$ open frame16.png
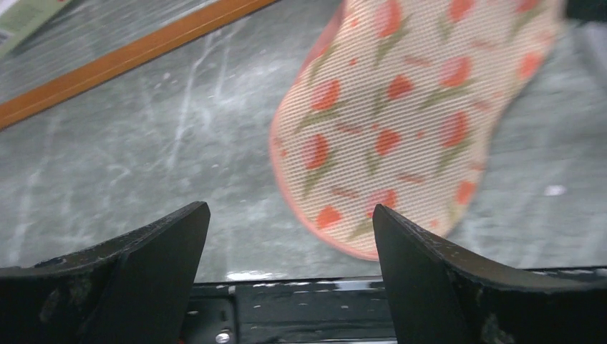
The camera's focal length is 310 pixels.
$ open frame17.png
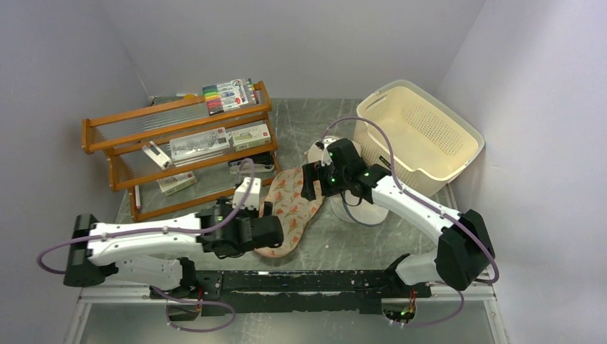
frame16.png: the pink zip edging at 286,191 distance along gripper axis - 7.3 cm.
